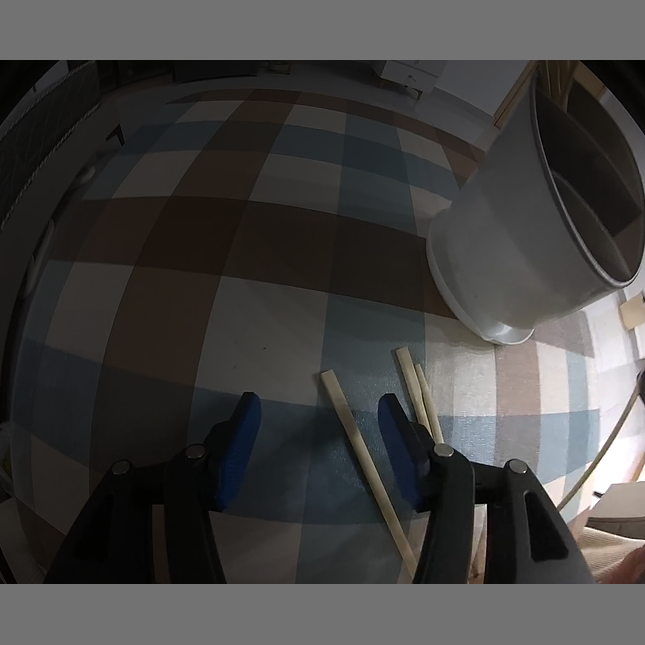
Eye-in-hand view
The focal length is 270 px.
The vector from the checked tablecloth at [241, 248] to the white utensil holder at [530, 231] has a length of 6.1 inches.
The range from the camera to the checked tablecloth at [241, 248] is 6.0 inches.
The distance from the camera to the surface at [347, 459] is 4.8 inches.
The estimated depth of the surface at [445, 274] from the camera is 5.9 inches.
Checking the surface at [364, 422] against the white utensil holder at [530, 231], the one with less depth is the white utensil holder at [530, 231].
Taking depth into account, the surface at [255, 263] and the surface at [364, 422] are 4.2 inches apart.
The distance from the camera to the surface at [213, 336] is 5.2 inches.
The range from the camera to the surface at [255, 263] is 5.9 inches.
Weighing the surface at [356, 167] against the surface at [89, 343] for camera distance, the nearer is the surface at [89, 343].
